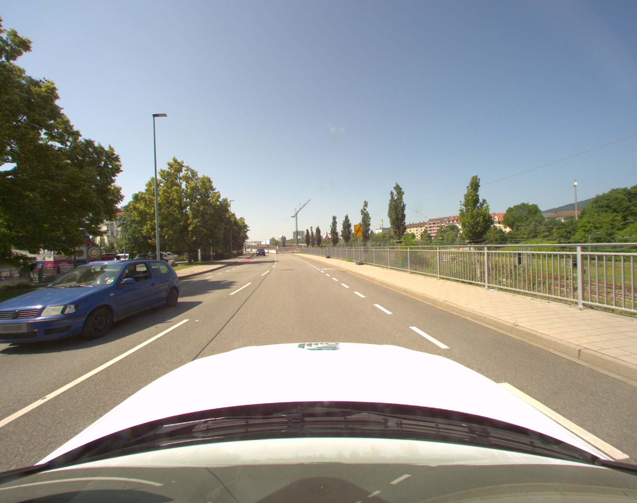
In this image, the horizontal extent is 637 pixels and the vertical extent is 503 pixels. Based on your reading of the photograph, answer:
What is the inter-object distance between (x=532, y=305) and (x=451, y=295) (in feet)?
5.75

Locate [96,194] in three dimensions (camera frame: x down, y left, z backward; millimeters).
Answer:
(-2157, 8403, -9561)

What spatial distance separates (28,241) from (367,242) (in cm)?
2127

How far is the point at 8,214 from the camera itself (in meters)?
10.0

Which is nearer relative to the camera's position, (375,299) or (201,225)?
(375,299)

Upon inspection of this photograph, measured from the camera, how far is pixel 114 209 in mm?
11464

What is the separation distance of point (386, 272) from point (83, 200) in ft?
43.9

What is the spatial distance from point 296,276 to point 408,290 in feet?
21.7

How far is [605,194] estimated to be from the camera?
242 feet

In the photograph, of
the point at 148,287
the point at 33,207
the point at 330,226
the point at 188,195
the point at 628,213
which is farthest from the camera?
the point at 628,213

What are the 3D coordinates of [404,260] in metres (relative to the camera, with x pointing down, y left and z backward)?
(0.44, -4.39, -13.20)

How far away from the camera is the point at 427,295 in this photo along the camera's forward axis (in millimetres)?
7234

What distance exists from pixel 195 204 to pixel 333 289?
78.6ft

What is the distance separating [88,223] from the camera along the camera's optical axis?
12464 millimetres

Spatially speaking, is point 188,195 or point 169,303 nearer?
point 169,303

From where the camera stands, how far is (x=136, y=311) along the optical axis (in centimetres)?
571

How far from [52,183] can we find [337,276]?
1179 centimetres

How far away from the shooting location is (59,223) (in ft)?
32.1

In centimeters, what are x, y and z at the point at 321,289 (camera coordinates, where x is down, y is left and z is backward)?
(135, -13, -927)

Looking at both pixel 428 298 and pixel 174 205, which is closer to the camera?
pixel 428 298

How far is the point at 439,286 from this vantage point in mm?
8411

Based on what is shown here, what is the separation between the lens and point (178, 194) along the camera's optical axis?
83.3 feet

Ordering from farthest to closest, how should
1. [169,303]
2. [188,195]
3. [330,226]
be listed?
[330,226] → [188,195] → [169,303]
